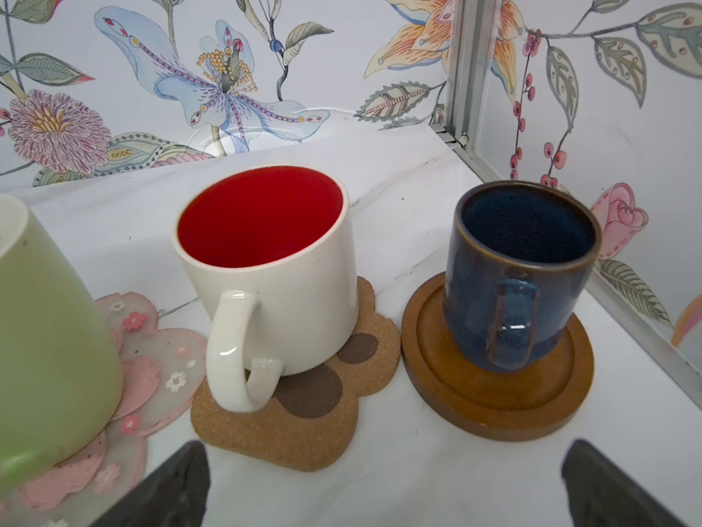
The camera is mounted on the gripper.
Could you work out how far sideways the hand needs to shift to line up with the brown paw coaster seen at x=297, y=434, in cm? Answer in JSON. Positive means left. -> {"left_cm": 4.1}
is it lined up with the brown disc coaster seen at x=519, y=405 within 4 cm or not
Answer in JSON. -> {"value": false}
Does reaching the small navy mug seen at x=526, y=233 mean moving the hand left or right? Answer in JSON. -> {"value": "right"}
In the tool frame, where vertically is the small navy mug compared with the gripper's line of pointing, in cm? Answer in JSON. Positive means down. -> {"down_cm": -1.0}
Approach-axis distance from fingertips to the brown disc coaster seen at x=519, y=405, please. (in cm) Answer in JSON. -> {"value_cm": 7.0}
